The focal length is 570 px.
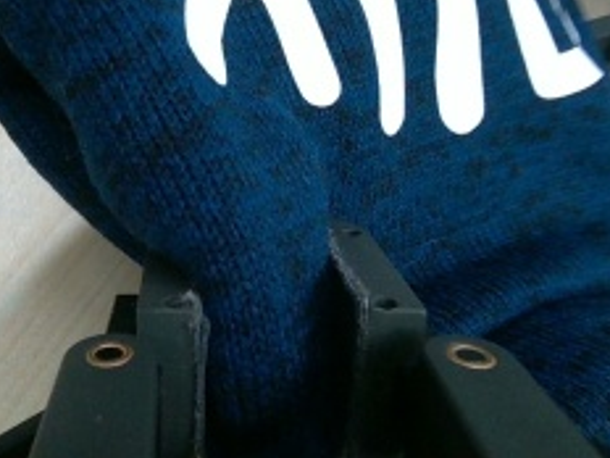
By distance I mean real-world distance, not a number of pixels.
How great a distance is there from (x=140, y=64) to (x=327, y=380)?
0.054 metres

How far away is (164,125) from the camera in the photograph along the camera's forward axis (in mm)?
79

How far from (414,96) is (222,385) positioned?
8.0 centimetres

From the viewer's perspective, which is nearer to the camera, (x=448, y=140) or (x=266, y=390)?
(x=266, y=390)

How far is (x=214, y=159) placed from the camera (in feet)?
0.267

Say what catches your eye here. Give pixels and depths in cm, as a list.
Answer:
- blue knit [385, 217]: 12.8 cm

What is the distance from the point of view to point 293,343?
0.086 meters

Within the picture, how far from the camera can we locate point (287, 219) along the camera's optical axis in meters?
0.089

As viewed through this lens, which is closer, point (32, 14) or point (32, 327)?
point (32, 14)

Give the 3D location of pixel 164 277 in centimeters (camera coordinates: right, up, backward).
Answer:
(-2.1, -0.7, -8.3)

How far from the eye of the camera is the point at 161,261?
8.7 centimetres

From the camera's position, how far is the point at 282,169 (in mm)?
91

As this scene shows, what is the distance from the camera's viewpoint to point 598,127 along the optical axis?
16.0 cm

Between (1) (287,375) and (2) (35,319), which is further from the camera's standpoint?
(2) (35,319)

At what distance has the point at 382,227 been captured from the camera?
0.129 m

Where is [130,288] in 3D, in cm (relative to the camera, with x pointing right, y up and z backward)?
(-4.7, -1.6, -14.8)

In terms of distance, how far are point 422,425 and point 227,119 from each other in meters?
0.050
